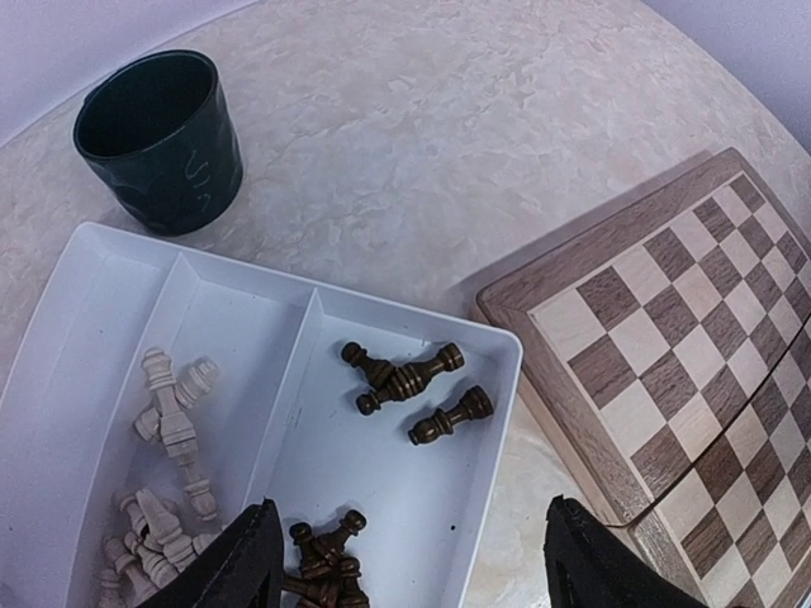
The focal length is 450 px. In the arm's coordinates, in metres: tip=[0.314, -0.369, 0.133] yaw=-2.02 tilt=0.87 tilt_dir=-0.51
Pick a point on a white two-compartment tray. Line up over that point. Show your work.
White two-compartment tray: pixel (285, 437)
Going straight down, the gripper lands at: (393, 507)
Error right in the image ≈ -0.055 m
Error up in the image ≈ 0.035 m
Image right, in the arm's axes = (cos(yaw), sin(yaw)) = (cos(-2.02), sin(-2.02)) = (-0.434, -0.901)
Image up, in the arm's axes = (-sin(yaw), cos(yaw)) = (0.901, -0.434)
Move = error right × image right + error up × image up = -0.055 × (-0.434, -0.901) + 0.035 × (0.901, -0.434) = (0.055, 0.034) m
New position = tip + move = (0.314, -0.369) + (0.055, 0.034) = (0.369, -0.335) m
Distance to move = √(0.055² + 0.034²) = 0.065 m
Already lined up (within 0.02 m)? 0.065 ≥ 0.02, so no
